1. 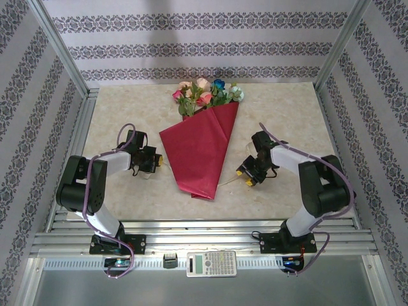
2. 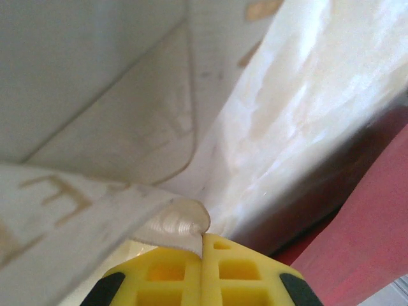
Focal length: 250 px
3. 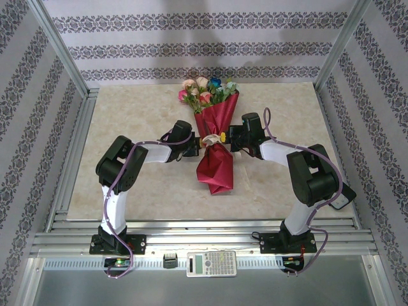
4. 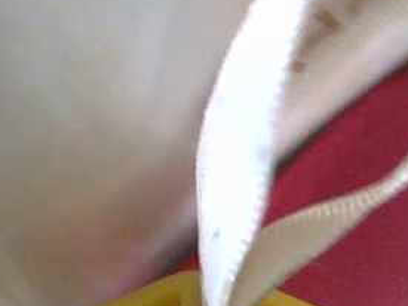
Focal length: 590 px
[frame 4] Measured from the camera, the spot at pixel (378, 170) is 0.108 m away.
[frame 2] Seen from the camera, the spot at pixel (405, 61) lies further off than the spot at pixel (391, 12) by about 0.023 m.
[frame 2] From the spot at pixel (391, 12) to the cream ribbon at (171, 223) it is 0.086 m.
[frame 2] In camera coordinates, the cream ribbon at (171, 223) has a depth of 0.075 m.
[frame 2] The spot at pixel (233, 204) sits 0.099 m from the camera.
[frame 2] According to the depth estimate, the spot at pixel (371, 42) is 0.073 m from the camera.
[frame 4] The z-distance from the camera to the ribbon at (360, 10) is 0.078 m.
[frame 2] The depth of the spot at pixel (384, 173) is 0.111 m.
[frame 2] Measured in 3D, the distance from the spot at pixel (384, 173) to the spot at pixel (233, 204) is 0.071 m.
